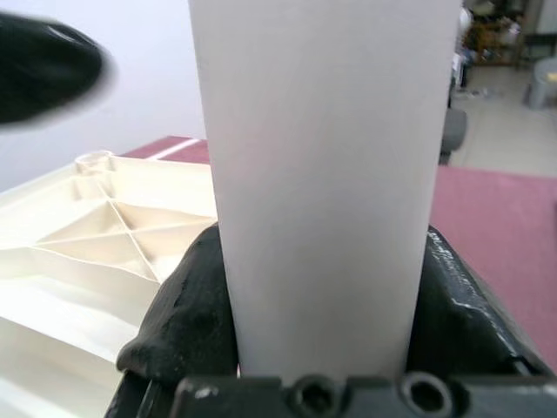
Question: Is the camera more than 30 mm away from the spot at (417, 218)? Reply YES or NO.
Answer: YES

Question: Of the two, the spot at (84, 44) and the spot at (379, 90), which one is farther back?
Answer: The spot at (84, 44)

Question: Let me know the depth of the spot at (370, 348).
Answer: 61 mm

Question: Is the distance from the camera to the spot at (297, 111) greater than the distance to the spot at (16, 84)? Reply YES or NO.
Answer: NO

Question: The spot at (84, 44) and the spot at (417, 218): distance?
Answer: 103 mm

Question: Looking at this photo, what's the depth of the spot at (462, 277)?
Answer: 61 mm

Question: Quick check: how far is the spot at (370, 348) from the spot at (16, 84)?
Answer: 112 mm

